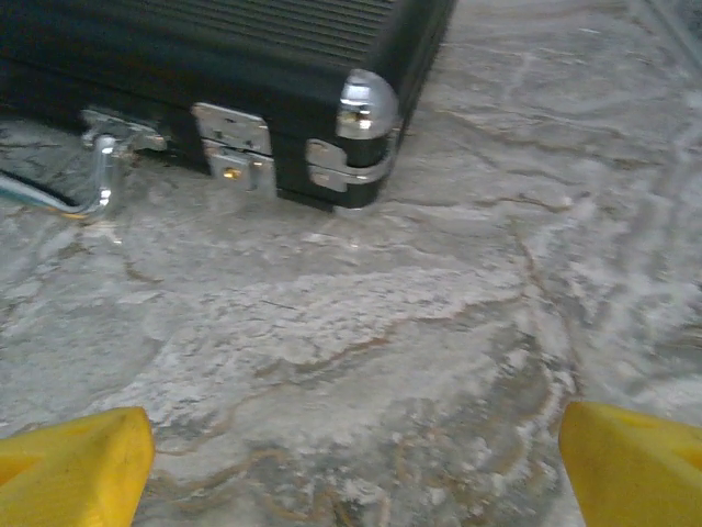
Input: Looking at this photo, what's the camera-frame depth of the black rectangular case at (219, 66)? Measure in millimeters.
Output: 137 mm
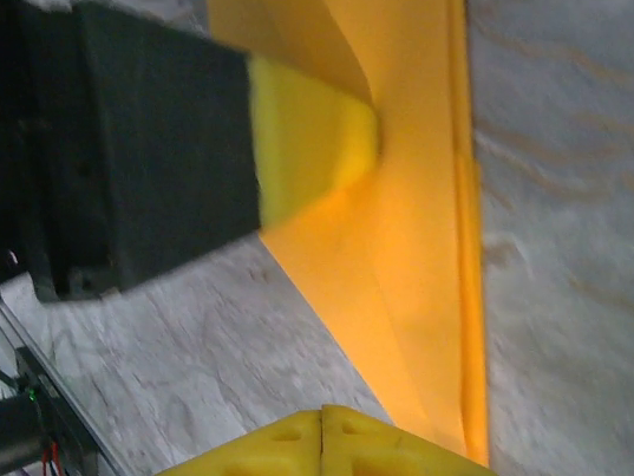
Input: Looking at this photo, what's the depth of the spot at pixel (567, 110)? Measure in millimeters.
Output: 89 mm
